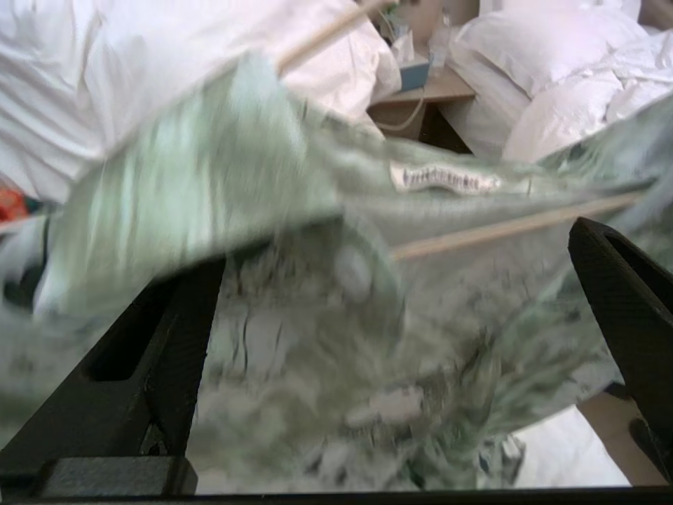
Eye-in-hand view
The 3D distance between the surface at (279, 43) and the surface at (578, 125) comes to 806 mm.
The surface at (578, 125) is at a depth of 1175 mm.
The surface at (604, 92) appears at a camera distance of 1199 mm.
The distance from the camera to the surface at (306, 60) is 938 mm.
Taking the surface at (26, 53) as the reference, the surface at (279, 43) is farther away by 170 mm.
